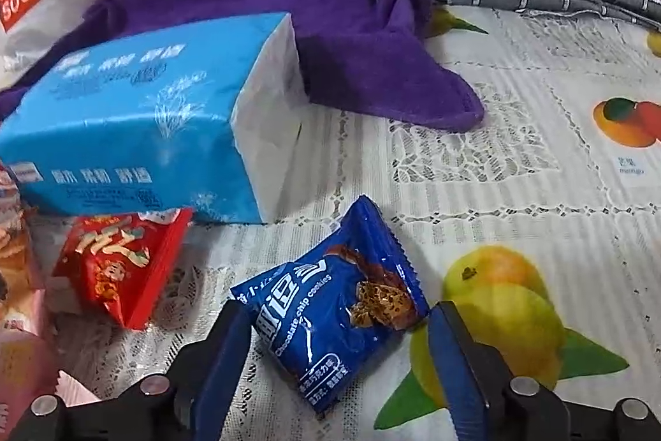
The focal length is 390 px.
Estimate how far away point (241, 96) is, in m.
0.129
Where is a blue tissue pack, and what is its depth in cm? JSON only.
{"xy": [188, 115], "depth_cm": 12.3}
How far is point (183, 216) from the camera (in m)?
0.150
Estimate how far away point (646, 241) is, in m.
0.130
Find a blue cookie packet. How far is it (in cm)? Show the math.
Pixel: (326, 311)
Edges: (272, 353), (406, 257)
Apparent span = √((406 - 272)² + (353 - 257)²) = 165 px
True span ≈ 5.1 cm
Distance = focal length × true span / apparent span = 390 × 5.1 / 165 = 12.1 cm
